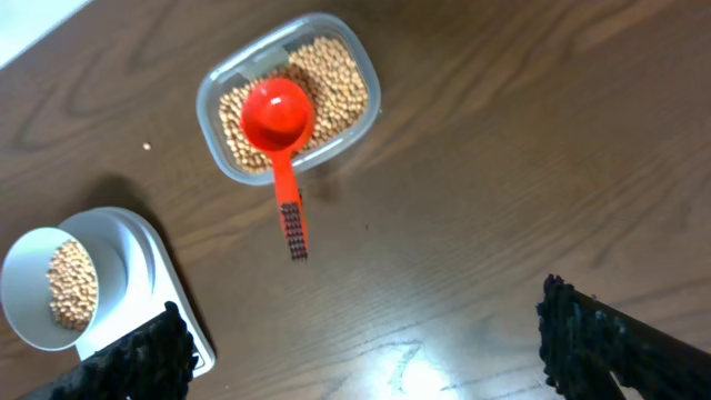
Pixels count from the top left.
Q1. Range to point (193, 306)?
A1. 16.0 inches

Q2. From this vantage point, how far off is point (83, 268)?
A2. 15.1 inches

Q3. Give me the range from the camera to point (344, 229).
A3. 14.6 inches

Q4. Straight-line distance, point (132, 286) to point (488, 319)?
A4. 14.4 inches

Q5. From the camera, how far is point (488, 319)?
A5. 13.5 inches

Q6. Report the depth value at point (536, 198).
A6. 13.2 inches

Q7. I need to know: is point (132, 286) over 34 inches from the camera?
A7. no

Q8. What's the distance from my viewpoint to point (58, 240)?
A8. 15.0 inches

